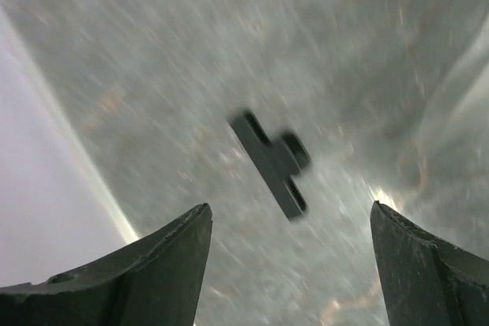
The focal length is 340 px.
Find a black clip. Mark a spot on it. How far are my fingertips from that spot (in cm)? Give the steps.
Where the fingertips would meet: pixel (291, 209), depth ≈ 14.9 cm
Black clip: pixel (279, 155), depth ≈ 28.5 cm
Forward = object depth − fingertip depth = 28.5 − 14.9 = 13.6 cm
Right of the fingertips ≈ -1.2 cm
Down from the fingertips ≈ -2.8 cm
Distance = √(forward² + right² + down²) = √(13.6² + (-1.2)² + (-2.8)²) = 13.9 cm
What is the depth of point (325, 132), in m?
0.28
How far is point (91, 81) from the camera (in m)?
0.32
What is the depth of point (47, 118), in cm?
34.4
